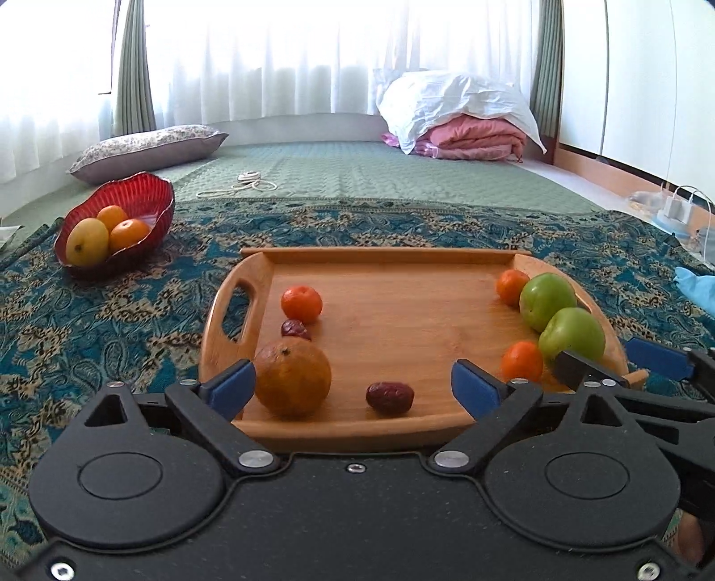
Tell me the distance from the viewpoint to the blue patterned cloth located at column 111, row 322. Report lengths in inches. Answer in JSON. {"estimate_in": 11.3}
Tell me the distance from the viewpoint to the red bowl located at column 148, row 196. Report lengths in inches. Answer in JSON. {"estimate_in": 18.9}
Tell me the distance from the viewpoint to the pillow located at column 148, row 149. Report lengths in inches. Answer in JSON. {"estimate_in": 40.8}
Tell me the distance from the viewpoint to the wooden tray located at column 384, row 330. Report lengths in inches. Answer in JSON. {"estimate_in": 11.5}
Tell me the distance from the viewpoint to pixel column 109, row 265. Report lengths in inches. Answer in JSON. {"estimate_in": 14.0}
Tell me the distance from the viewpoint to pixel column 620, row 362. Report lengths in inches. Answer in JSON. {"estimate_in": 8.8}
